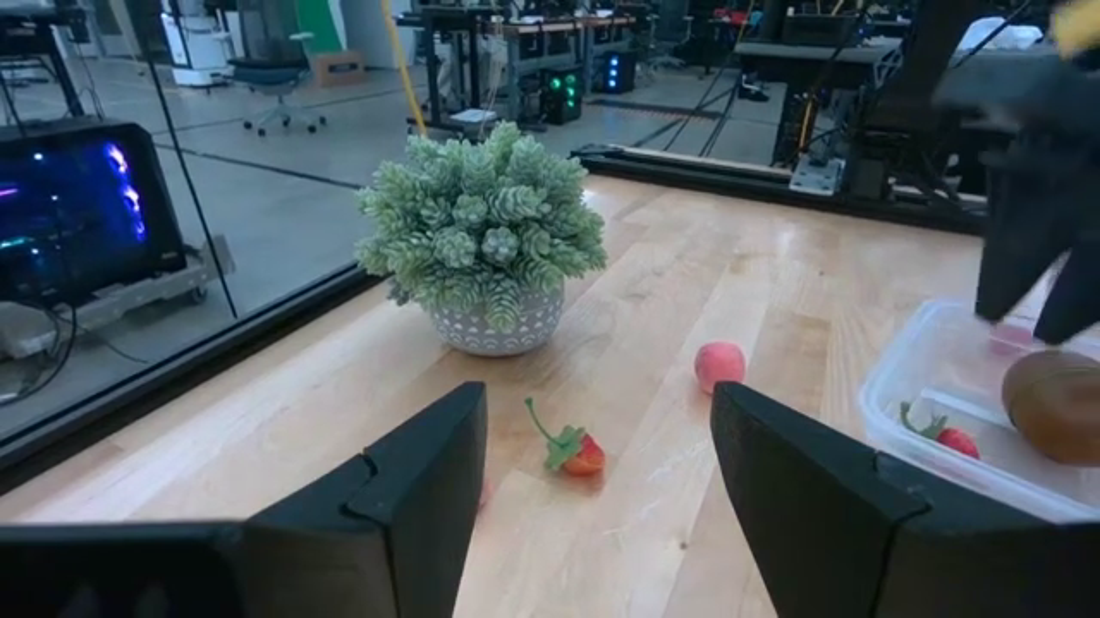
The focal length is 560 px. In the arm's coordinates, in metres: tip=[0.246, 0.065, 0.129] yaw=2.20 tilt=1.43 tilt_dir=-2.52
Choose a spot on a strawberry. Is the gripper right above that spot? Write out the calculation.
Strawberry: pixel (574, 454)
Where the gripper would land: below the image
Error right in the image ~ 0.003 m
Error up in the image ~ 0.125 m
Image right, in the arm's axes = (cos(yaw), sin(yaw)) = (cos(2.20), sin(2.20)) = (-0.589, 0.808)
Image up, in the arm's axes = (-sin(yaw), cos(yaw)) = (-0.808, -0.589)
Move = error right * image right + error up * image up = 0.003 * (-0.589, 0.808) + 0.125 * (-0.808, -0.589) = (-0.103, -0.071) m
New position = tip + move = (0.246, 0.065) + (-0.103, -0.071) = (0.143, -0.006) m
Distance to move = sqrt((-0.103)**2 + (-0.071)**2) = 0.125 m
Lined up (within 0.02 m)? 0.125 >= 0.02, so no
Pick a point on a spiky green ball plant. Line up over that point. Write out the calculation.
Spiky green ball plant: pixel (490, 230)
Where the gripper would land: below the image
Error right in the image ~ -0.045 m
Error up in the image ~ 0.203 m
Image right, in the arm's axes = (cos(yaw), sin(yaw)) = (cos(2.20), sin(2.20)) = (-0.589, 0.808)
Image up, in the arm's axes = (-sin(yaw), cos(yaw)) = (-0.808, -0.589)
Move = error right * image right + error up * image up = -0.045 * (-0.589, 0.808) + 0.203 * (-0.808, -0.589) = (-0.138, -0.156) m
New position = tip + move = (0.246, 0.065) + (-0.138, -0.156) = (0.108, -0.091) m
Distance to move = sqrt((-0.138)**2 + (-0.156)**2) = 0.208 m
Lined up to begin with (within 0.02 m)? 0.208 >= 0.02, so no
